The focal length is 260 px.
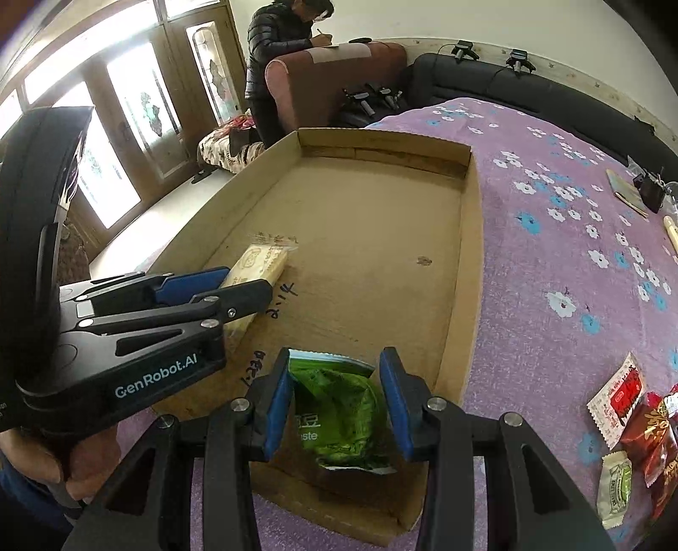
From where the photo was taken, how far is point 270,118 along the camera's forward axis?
110.9 centimetres

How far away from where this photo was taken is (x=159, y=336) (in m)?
0.073

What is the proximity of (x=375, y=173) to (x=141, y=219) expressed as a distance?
275.8 cm

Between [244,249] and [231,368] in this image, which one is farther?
[244,249]

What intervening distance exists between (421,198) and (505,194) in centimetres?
9.6

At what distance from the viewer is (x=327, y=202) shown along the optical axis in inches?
8.89

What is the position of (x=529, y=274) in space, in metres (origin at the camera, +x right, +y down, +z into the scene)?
(0.142, -0.009, 0.156)

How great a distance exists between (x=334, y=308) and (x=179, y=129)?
9.898 feet

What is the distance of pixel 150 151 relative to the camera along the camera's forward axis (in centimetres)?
190.4

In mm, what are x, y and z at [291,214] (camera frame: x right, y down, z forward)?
(-41, -64, 223)

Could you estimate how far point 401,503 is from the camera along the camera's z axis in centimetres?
8.7

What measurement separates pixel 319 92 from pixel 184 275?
1.283m

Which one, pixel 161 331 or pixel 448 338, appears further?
pixel 448 338

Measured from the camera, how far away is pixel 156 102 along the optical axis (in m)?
1.635

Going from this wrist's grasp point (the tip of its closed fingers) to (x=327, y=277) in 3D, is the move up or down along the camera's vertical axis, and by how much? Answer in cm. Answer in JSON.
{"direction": "up", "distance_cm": 4.2}

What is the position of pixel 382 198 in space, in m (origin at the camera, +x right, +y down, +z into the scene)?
(0.039, -0.078, 0.221)

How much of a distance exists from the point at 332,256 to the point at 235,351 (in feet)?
0.304

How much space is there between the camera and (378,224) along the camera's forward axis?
201 mm

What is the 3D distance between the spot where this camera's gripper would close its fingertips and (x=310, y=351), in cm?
2.2

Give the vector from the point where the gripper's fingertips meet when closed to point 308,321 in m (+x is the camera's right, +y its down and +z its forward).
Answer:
(-0.019, -0.015, 0.026)

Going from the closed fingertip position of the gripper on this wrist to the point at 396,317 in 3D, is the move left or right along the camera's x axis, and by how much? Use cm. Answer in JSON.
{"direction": "right", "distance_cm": 3.3}

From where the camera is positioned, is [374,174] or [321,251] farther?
[374,174]

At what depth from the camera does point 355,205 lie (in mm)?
219

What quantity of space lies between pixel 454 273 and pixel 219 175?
101.17 inches

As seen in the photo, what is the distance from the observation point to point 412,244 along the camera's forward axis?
18.4 cm

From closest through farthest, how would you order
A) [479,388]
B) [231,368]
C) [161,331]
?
1. [161,331]
2. [479,388]
3. [231,368]

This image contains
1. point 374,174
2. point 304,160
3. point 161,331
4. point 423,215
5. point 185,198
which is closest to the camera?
point 161,331
